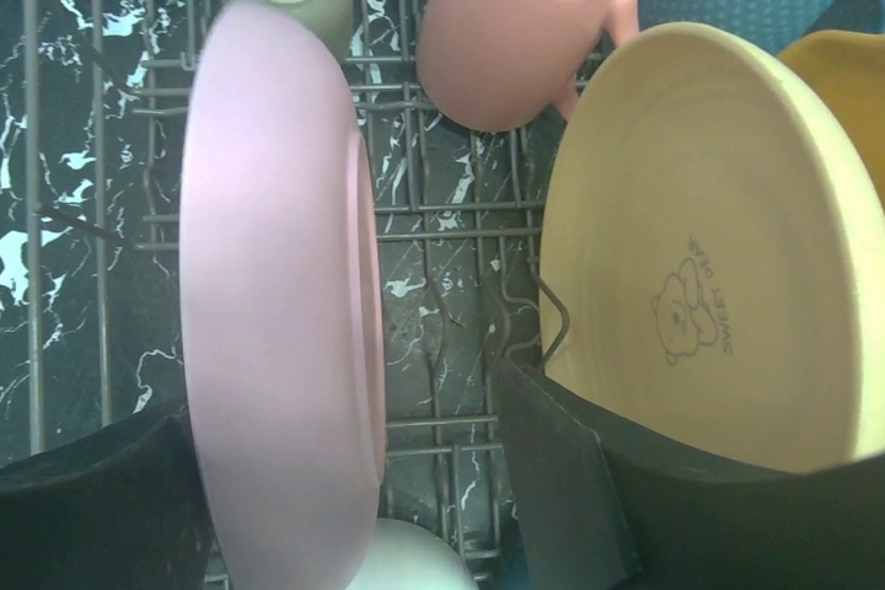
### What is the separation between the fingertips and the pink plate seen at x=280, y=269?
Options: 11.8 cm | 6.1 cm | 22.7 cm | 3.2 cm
6.1 cm

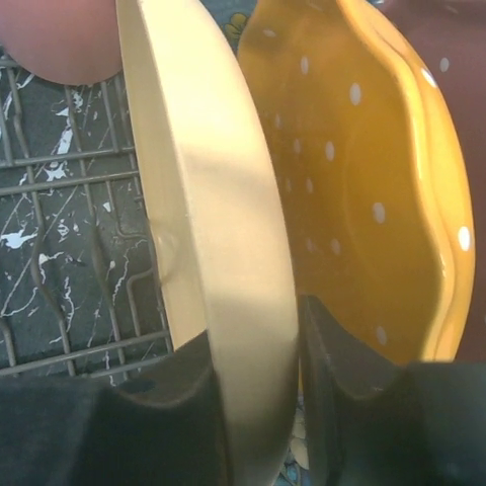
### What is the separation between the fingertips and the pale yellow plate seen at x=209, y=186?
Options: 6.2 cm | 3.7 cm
6.2 cm

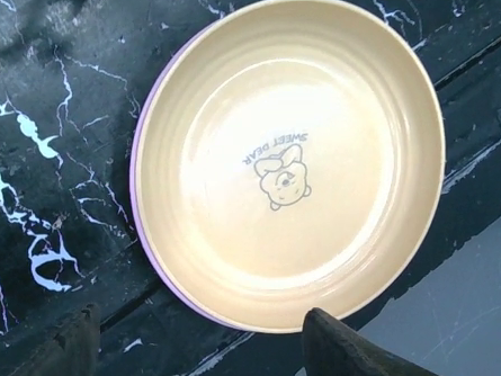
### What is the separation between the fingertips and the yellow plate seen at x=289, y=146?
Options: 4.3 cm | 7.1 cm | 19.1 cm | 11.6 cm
19.1 cm

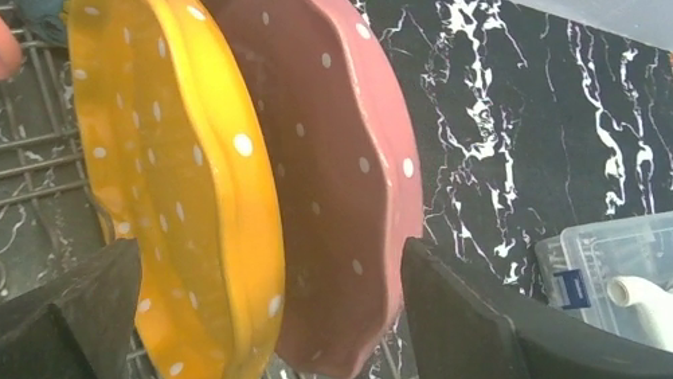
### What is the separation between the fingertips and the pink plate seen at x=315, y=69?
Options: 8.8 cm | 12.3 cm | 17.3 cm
8.8 cm

